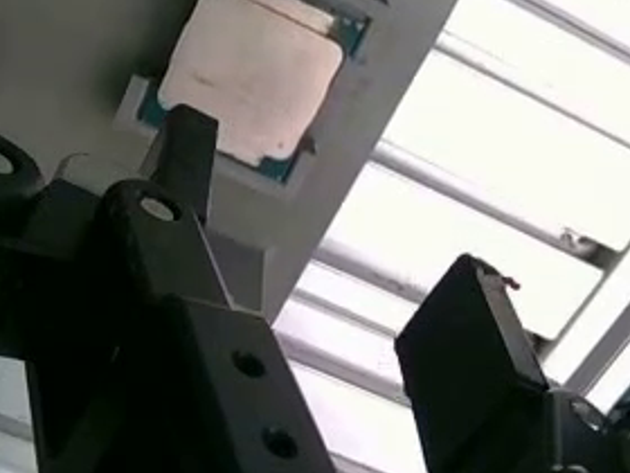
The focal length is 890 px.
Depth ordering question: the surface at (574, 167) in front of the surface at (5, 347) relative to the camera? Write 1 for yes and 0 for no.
0
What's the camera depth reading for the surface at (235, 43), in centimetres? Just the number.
24.5
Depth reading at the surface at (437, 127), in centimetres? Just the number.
28.1
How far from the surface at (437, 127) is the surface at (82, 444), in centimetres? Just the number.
20.4
